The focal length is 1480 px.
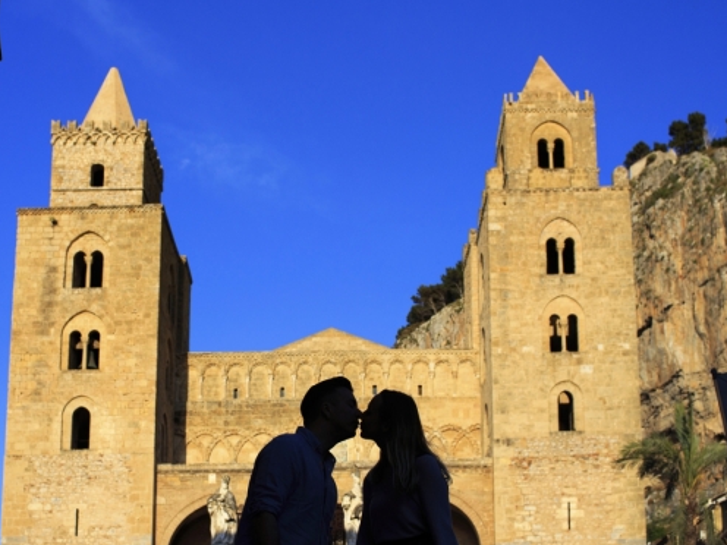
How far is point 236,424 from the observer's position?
42.5m

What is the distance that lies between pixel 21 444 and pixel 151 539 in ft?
14.1

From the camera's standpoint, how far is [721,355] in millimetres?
59010

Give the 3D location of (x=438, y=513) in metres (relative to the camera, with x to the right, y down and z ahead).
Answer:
(0.32, 1.01, 6.23)

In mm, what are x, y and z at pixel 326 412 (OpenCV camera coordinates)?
(-155, 578, 6115)

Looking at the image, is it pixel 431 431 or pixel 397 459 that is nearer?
pixel 397 459

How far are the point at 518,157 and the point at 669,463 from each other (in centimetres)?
1056

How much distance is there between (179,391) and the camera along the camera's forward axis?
4310 centimetres

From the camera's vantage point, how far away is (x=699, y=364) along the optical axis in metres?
60.1

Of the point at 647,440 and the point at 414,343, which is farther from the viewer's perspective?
the point at 414,343

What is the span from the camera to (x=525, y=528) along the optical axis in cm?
3666

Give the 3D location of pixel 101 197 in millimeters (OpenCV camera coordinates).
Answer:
(-7319, -2111, 41111)

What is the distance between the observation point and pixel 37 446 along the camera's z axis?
3790 cm

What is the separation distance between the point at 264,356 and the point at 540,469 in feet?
32.8

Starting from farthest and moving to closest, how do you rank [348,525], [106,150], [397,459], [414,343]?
[414,343], [106,150], [348,525], [397,459]

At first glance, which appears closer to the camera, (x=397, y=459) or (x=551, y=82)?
(x=397, y=459)

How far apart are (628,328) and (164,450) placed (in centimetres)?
1276

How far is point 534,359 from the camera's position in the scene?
38437 millimetres

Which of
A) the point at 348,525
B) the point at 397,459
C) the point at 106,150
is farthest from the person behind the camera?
the point at 106,150

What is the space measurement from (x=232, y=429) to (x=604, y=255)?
1172cm

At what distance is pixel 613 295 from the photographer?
39.1 meters

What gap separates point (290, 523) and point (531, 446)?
32.1m

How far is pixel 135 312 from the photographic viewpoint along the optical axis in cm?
3904
